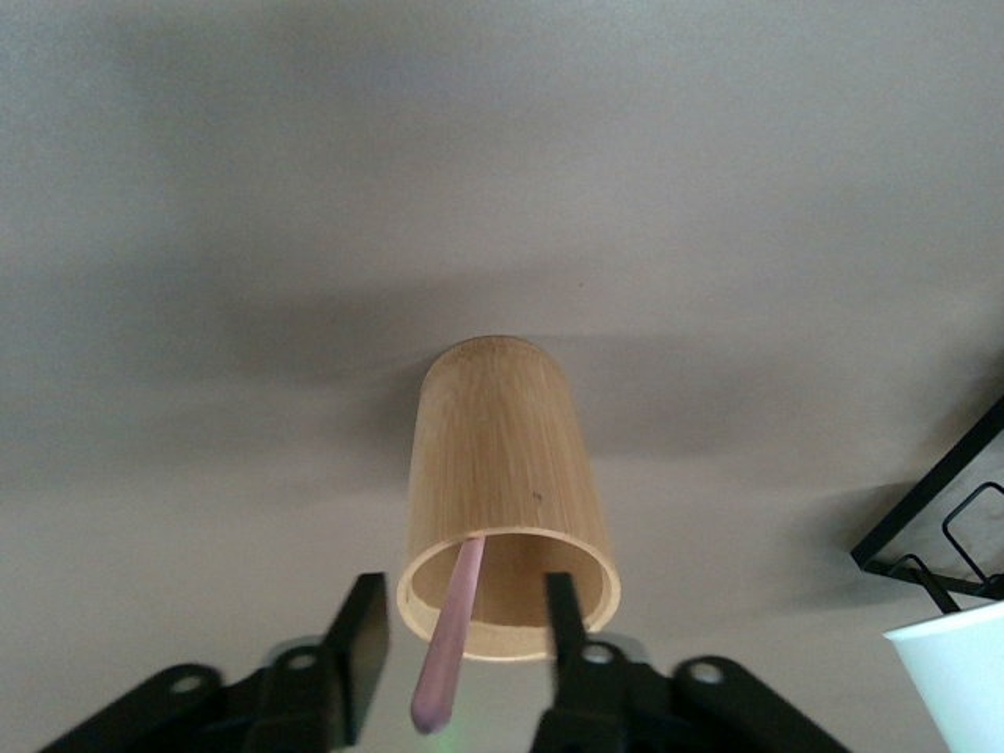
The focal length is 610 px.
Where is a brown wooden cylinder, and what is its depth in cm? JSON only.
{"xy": [498, 461], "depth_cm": 23.8}
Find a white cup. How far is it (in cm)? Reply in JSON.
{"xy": [956, 683], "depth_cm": 29.8}
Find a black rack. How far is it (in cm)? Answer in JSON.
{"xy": [938, 480], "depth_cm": 36.8}
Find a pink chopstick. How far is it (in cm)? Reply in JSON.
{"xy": [446, 643], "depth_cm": 15.9}
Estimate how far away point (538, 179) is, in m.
0.26
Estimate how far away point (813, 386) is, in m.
0.33
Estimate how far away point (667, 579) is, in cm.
42.2
